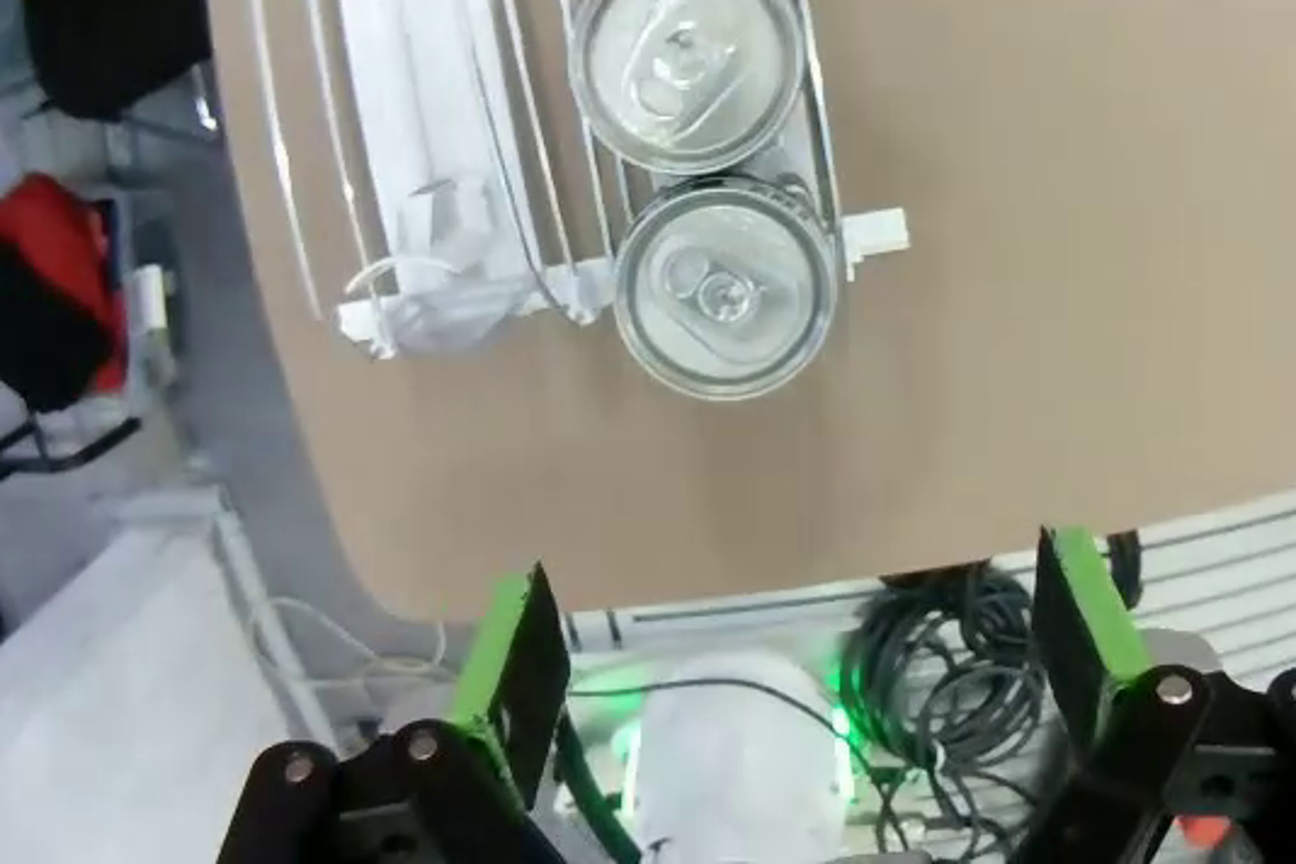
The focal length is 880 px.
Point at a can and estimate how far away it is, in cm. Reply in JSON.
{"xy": [690, 40], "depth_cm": 19.6}
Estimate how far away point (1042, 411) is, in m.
0.384
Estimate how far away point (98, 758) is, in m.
0.970
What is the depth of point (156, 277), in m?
1.191
